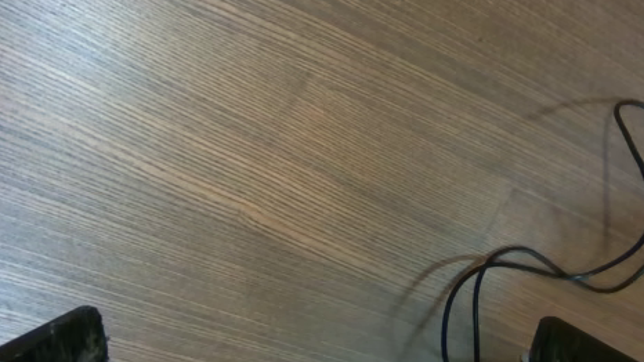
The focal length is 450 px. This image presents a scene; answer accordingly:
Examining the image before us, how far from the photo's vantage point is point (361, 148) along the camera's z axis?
287mm

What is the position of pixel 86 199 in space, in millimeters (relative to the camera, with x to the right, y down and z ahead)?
(-136, 11, 258)

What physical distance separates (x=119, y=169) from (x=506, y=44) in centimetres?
25.7

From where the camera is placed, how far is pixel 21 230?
0.25 metres

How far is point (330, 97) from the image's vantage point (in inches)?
10.94

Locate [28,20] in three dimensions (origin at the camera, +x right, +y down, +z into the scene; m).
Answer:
(-0.158, -0.086, 0.239)

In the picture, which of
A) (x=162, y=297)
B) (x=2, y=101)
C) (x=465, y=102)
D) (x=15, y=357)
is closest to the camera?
(x=15, y=357)

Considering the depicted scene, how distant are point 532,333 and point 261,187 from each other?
23.3cm

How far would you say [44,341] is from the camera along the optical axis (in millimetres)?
76

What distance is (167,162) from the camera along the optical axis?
0.26 m

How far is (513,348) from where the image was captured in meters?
0.34

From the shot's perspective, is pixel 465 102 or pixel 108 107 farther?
pixel 465 102

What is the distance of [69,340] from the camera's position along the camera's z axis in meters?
0.08

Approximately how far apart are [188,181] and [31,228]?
0.299 feet

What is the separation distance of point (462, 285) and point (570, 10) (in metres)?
0.20

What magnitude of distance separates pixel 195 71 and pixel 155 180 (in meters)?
0.07

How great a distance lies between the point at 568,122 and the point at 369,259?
6.76 inches

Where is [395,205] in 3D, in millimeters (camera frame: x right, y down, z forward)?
(49, 16, 298)

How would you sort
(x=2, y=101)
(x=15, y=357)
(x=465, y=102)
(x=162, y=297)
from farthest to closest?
(x=465, y=102), (x=162, y=297), (x=2, y=101), (x=15, y=357)

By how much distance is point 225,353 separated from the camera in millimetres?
290

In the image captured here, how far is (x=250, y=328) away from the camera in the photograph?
29.1 centimetres

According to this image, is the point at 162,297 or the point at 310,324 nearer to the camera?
the point at 162,297
